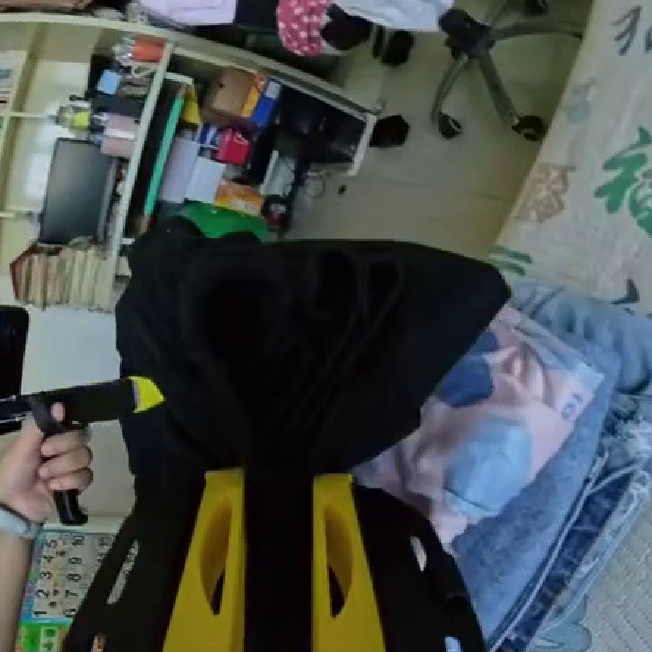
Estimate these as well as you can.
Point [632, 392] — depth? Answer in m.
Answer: approx. 0.227 m
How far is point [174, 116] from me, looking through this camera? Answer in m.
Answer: approx. 1.537 m
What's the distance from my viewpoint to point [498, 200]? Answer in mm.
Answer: approx. 1030 mm
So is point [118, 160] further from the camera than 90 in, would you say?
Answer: no
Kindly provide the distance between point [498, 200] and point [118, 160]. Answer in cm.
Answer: approx. 160.3 cm
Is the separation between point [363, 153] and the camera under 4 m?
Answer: yes
